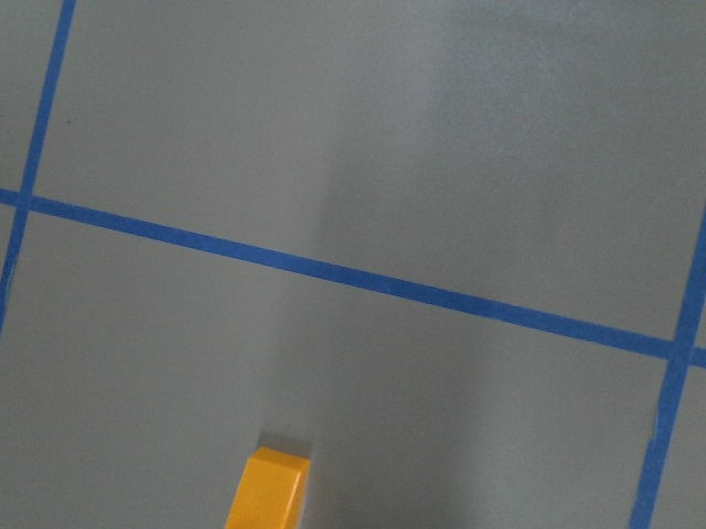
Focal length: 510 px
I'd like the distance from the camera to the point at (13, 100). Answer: around 33.9 cm
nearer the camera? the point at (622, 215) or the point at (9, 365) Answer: the point at (622, 215)
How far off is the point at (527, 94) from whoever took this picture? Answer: around 27.9 cm
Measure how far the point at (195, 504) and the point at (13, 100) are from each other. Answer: around 28.8 cm
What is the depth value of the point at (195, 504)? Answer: around 30.8 cm
